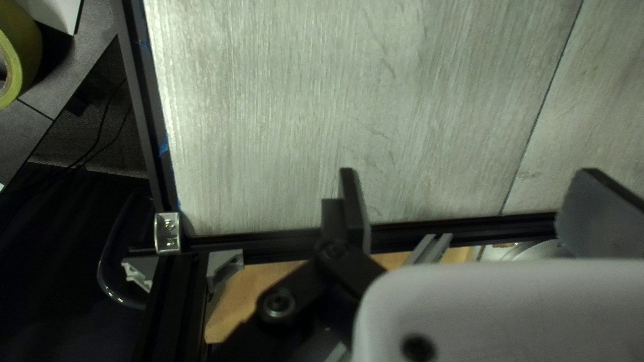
Q: How far is the yellow roll at pixel (24, 50) away from the object at pixel (167, 233)? (in inches) No need to be exact.
A: 8
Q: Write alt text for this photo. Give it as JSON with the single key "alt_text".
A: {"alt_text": "Wrist camera view of a dark gripper over a pale wood-look surface with a black frame, with a yellow roll off to one side."}
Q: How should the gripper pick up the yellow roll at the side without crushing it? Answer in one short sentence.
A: Grip it gently by its rim and avoid squeezing it hard.
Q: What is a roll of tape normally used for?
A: Sticking or holding things together
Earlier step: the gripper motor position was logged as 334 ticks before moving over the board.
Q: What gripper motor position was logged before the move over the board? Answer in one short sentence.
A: The logged gripper motor position was 334 ticks.
